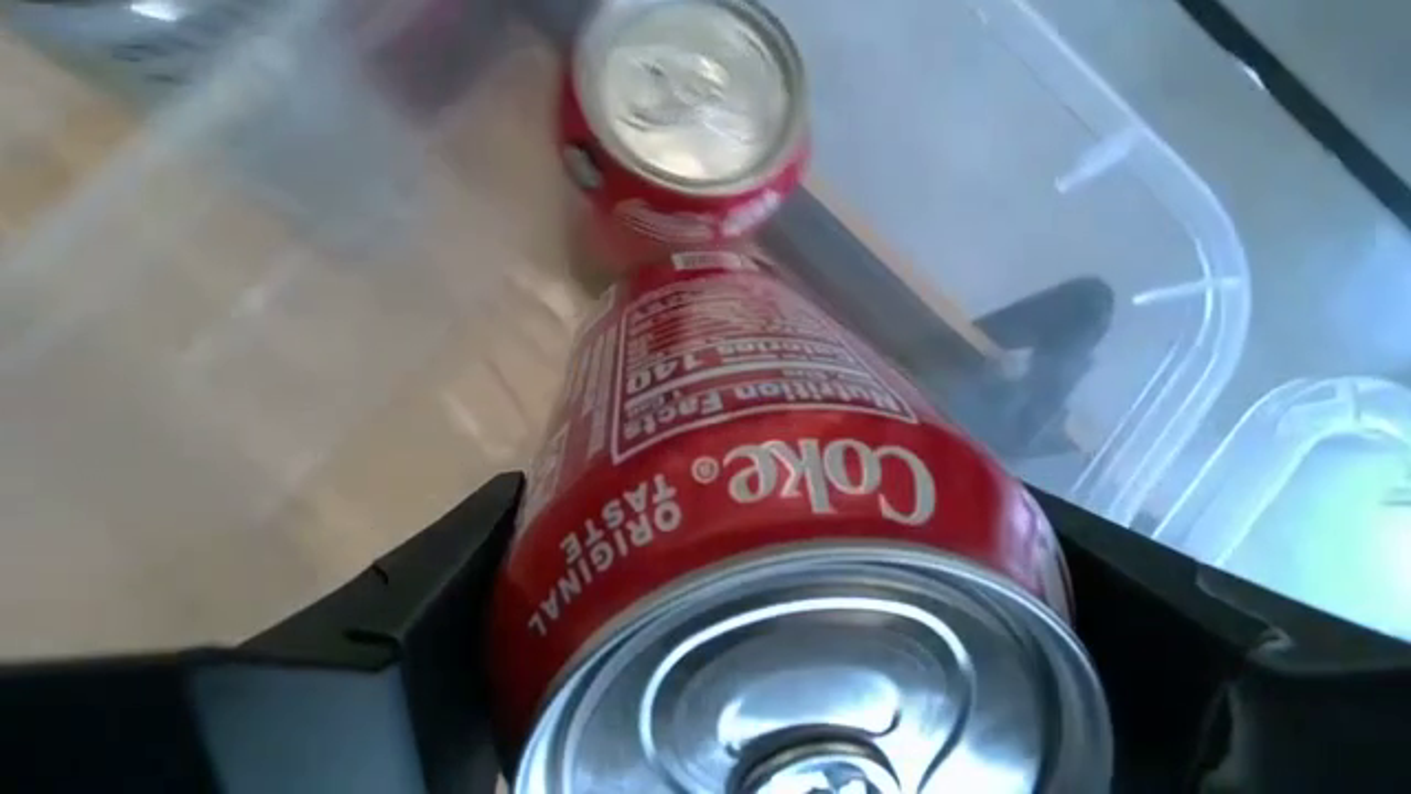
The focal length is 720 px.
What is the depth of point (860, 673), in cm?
7.0
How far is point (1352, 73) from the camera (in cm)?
36.4
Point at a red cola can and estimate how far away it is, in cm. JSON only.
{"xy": [684, 100], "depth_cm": 17.2}
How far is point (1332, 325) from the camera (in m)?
0.35
